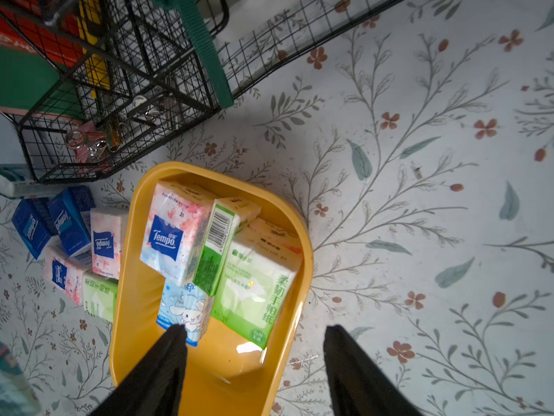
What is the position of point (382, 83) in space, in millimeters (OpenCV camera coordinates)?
(87, -97, 201)

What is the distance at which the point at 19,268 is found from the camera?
0.377 meters

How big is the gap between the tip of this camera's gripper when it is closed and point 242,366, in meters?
0.207

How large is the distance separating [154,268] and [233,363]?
142 millimetres

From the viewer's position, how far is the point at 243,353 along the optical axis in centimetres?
26.2

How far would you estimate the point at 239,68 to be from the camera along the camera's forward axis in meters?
0.227

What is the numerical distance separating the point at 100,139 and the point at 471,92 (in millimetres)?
357

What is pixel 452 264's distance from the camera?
0.204 m

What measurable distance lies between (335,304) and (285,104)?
0.611 feet

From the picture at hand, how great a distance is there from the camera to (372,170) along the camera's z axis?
8.32 inches

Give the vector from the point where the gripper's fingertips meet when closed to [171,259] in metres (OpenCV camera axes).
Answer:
(-0.086, -0.006, 0.103)

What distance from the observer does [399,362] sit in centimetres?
22.4

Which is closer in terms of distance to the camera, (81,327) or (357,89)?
(357,89)

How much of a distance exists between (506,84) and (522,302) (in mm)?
152

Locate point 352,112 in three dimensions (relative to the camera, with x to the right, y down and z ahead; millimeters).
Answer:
(65, -79, 210)

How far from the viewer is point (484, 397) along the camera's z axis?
0.210 metres

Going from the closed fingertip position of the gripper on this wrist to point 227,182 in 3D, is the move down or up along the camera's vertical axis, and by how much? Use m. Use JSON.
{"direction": "up", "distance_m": 0.067}

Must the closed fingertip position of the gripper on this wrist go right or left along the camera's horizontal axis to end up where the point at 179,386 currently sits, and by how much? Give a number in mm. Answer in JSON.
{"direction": "left", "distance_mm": 27}

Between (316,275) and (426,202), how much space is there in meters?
0.112

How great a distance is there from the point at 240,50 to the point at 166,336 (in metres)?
0.235

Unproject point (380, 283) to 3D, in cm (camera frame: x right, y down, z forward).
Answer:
(9.2, 6.4, 22.1)

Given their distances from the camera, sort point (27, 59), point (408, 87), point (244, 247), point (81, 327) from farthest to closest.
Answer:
point (81, 327)
point (27, 59)
point (408, 87)
point (244, 247)

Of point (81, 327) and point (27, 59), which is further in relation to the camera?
point (81, 327)

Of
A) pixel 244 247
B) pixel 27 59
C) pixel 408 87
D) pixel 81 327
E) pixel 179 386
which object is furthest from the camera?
pixel 81 327

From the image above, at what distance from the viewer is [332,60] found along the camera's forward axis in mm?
209

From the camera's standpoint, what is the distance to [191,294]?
0.229m

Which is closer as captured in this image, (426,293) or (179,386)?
(179,386)
